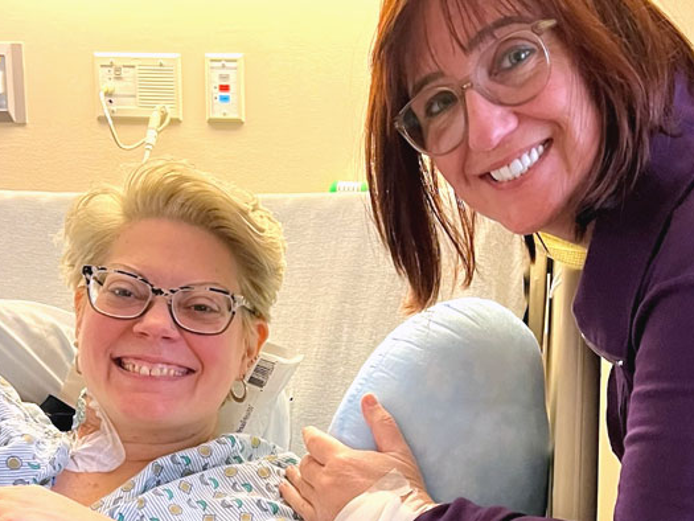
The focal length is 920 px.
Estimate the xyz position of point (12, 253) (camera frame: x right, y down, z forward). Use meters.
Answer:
(-0.73, -0.02, 1.99)

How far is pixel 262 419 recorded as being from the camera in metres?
1.57

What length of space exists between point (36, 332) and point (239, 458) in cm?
54

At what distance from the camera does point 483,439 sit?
1.19 meters

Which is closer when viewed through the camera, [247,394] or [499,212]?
[499,212]

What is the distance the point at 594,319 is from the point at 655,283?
108 mm

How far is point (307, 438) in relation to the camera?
125 centimetres

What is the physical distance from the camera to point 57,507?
110 centimetres

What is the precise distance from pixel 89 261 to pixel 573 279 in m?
0.71

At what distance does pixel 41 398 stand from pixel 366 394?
2.24ft

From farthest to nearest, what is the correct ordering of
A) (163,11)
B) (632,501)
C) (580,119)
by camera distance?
(163,11)
(580,119)
(632,501)

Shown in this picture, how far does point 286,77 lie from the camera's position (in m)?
2.30

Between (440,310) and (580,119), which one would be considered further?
(440,310)

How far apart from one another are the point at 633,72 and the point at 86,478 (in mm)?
943

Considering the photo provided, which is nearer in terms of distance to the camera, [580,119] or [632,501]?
[632,501]

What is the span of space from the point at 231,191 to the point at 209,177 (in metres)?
0.04

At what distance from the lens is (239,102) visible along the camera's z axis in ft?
7.53

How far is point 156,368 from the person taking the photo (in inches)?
50.0

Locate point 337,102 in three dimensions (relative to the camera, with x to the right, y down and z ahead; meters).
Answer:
(-0.02, -0.39, 2.30)

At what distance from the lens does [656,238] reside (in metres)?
0.78

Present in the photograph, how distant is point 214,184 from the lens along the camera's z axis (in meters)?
1.36

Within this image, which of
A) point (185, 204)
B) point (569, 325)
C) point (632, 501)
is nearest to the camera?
point (632, 501)

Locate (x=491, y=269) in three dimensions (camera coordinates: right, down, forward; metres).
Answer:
(0.28, 0.02, 1.83)
